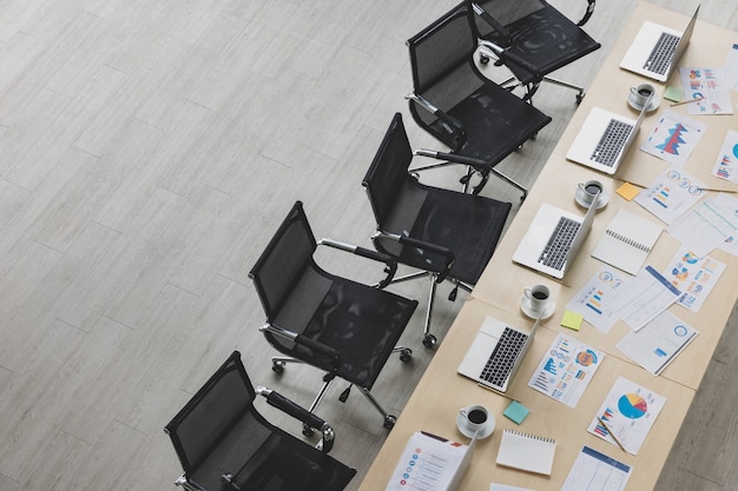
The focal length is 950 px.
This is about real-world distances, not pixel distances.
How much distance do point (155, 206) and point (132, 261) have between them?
16.1 inches

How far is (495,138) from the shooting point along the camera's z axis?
211 inches

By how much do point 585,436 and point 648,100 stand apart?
188 cm

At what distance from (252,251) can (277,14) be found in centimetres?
200

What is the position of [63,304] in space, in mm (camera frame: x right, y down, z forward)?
(-1706, 329, 5309)

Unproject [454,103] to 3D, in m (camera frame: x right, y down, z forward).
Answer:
(0.49, -0.83, 5.51)

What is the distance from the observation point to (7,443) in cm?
483

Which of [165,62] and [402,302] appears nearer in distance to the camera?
[402,302]

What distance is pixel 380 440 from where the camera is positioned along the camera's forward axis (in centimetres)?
477

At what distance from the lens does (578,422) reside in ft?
13.0

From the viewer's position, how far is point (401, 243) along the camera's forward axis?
477 centimetres

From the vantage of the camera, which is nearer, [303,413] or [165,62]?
[303,413]

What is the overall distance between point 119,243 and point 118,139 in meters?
0.81

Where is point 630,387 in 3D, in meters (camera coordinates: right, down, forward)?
(1.11, 0.61, 4.04)

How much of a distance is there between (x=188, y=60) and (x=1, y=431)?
275cm

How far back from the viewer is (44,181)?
5828 millimetres

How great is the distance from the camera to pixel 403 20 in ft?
21.6

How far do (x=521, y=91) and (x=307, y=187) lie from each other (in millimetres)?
1612

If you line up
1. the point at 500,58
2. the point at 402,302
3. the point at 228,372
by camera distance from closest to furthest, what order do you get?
1. the point at 228,372
2. the point at 402,302
3. the point at 500,58

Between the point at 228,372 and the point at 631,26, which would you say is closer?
the point at 228,372

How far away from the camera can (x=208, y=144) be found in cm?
597

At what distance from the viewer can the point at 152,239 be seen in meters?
5.55

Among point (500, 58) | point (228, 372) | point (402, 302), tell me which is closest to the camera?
point (228, 372)
